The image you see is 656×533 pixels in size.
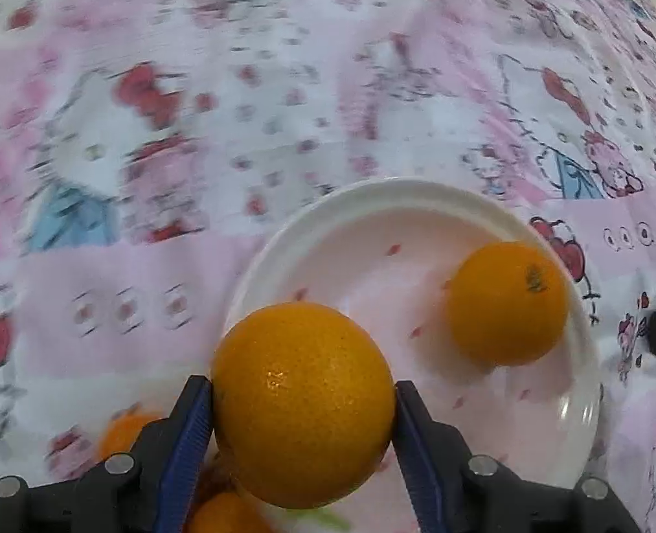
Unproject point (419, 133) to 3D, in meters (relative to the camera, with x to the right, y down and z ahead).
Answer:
(0.057, -0.082, 0.233)

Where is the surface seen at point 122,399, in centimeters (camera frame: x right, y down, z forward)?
(-8.9, 5.8, 15.1)

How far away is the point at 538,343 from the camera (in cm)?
16.6

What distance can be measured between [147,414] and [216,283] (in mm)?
67

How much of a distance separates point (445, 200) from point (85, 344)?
0.19 metres

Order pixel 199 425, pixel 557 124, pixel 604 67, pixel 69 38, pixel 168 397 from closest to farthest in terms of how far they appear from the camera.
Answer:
pixel 199 425
pixel 168 397
pixel 69 38
pixel 557 124
pixel 604 67

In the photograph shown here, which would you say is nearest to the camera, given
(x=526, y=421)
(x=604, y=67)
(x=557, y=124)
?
(x=526, y=421)

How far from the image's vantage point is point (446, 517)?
6.0cm

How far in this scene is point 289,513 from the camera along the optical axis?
0.442 ft

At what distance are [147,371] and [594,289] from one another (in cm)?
25.7

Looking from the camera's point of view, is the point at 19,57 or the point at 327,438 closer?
the point at 327,438

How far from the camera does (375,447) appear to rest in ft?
0.32

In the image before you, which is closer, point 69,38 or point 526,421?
point 526,421

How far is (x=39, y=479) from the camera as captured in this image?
4.85 inches

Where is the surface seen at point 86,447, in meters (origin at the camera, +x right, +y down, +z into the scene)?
(-0.106, 0.080, 0.140)

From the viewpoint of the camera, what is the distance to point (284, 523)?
0.427 ft

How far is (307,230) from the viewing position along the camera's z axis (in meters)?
0.18

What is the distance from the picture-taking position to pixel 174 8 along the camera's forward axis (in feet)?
0.80

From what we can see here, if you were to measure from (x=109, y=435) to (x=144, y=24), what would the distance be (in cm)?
27.1

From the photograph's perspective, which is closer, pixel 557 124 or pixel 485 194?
pixel 485 194

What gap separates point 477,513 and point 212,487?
0.12m

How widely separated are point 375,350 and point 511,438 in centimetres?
13.4

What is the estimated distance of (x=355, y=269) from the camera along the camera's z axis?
0.20 metres
